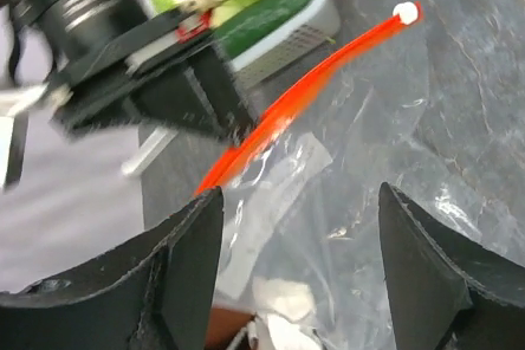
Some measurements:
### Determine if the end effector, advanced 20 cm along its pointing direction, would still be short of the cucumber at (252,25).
yes

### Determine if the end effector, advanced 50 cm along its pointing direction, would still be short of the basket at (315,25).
no

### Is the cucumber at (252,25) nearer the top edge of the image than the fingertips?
Yes.

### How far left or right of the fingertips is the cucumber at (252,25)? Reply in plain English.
Should be 5.5 cm left.

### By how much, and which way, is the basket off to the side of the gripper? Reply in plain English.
Something like 1.4 cm right.

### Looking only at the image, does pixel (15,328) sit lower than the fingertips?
Yes.

